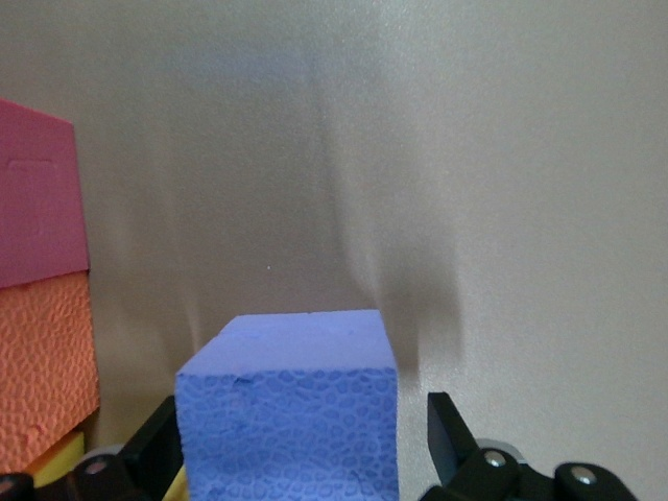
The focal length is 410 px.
Point (428, 284) appears at a camera distance of 17 cm.
Point (528, 209) sits 16 cm from the camera.
Taking depth into account, point (23, 117) and point (593, 377) are 24 cm apart.
The actual distance between point (528, 209) and point (460, 277) is close to 4 cm.
The estimated distance from point (88, 373) to point (428, 284) is 14 cm.
